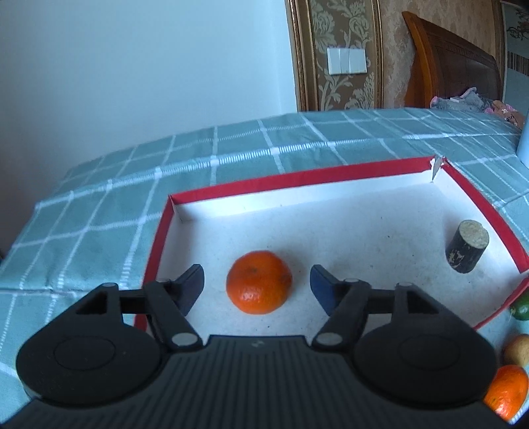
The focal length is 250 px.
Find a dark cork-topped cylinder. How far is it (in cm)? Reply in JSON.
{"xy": [467, 246], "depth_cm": 14.2}
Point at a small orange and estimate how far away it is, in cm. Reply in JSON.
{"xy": [259, 281], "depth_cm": 15.0}
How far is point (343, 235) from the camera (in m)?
0.213
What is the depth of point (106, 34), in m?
0.444
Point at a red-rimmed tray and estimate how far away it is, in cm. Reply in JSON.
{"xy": [298, 177], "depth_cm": 24.5}
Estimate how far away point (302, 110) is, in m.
0.698
